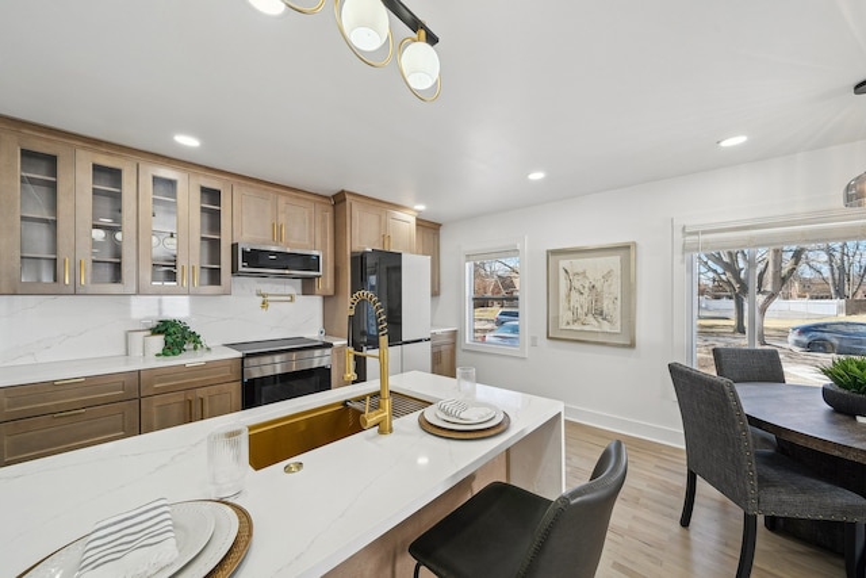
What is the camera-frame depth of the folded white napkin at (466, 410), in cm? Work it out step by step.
Edge pixels: (436, 407), (496, 414)
Actual size across the view ≈ 23.0 cm
Apparent size = √((496 − 436)² + (414 − 407)²) = 60 px
Focal length ≈ 340 px
Depth = focal length × actual size / apparent size = 340 × 23.0 / 60 = 130.3 cm
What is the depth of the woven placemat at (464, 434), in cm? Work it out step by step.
Edge pixels: (419, 425), (509, 426)
Actual size across the view ≈ 31.1 cm
Apparent size = √((509 − 419)² + (426 − 425)²) = 90 px
Depth = focal length × actual size / apparent size = 340 × 31.1 / 90 = 117.5 cm
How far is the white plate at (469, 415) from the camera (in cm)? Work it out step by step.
Edge pixels: (422, 411), (501, 422)
Actual size across the view ≈ 28.6 cm
Apparent size = √((501 − 422)² + (422 − 411)²) = 80 px
Depth = focal length × actual size / apparent size = 340 × 28.6 / 80 = 121.5 cm
